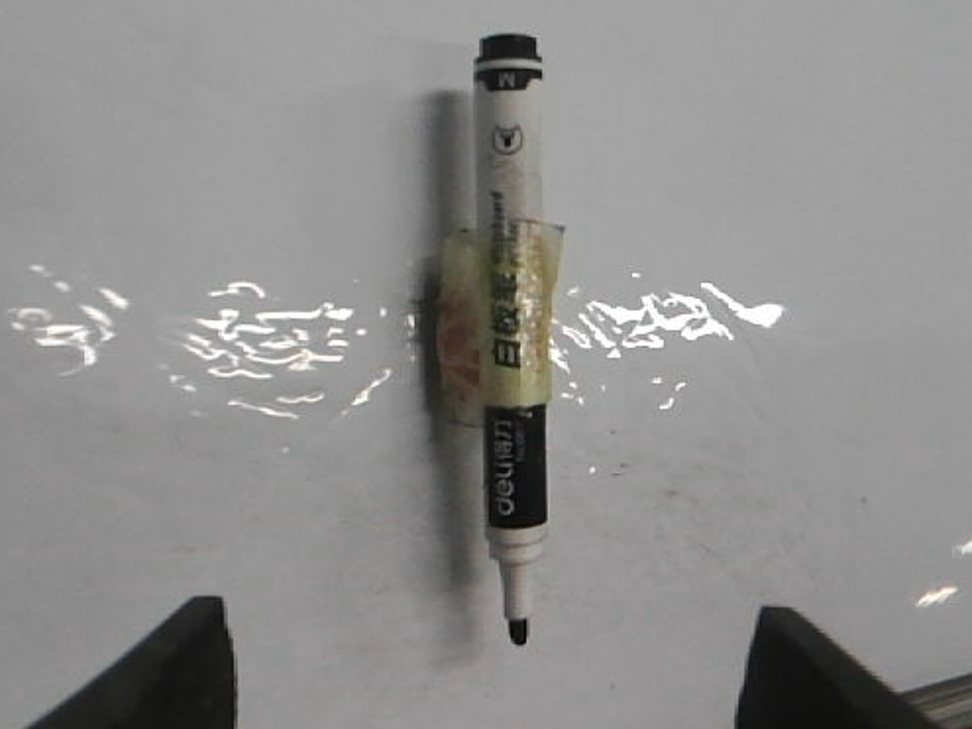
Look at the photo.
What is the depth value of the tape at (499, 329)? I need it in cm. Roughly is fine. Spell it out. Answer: twenty-one centimetres
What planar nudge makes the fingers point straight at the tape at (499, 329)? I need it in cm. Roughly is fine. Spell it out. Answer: zero centimetres to the right and one centimetre up
